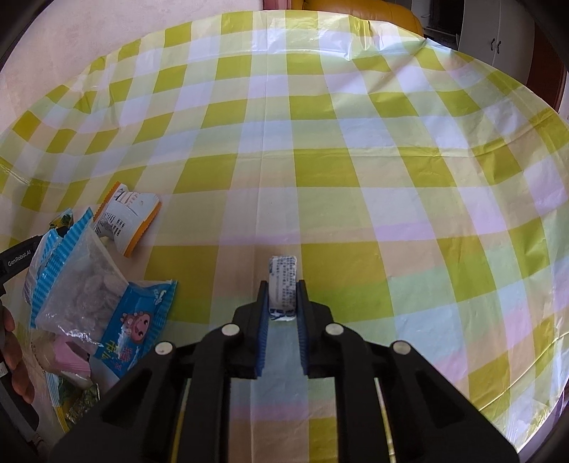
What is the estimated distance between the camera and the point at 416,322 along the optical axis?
0.113 m

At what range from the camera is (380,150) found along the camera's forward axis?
20.1 centimetres

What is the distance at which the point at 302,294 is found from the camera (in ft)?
0.340

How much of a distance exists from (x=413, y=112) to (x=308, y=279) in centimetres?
25.7

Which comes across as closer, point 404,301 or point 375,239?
point 404,301

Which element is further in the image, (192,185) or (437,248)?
(192,185)

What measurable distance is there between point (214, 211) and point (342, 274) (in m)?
0.107

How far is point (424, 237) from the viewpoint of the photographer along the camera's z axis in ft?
0.487

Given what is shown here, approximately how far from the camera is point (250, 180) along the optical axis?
0.610 ft

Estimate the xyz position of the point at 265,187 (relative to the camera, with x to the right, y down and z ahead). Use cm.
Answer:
(-1.5, -4.0, 18.0)

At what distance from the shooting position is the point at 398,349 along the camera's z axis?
63 millimetres

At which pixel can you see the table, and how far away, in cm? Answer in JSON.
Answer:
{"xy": [356, 142], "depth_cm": 20.9}

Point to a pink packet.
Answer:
(71, 356)

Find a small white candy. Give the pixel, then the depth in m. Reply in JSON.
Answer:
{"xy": [283, 285], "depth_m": 0.113}

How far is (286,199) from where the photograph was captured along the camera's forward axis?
0.564ft

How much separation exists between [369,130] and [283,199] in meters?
0.141

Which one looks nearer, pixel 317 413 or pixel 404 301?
pixel 317 413

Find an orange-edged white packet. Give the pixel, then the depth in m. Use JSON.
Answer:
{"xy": [125, 217], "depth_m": 0.140}

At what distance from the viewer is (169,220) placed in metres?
0.163

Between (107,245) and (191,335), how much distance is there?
0.396 feet

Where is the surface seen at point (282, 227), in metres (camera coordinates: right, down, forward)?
(-0.001, -0.005, 0.157)
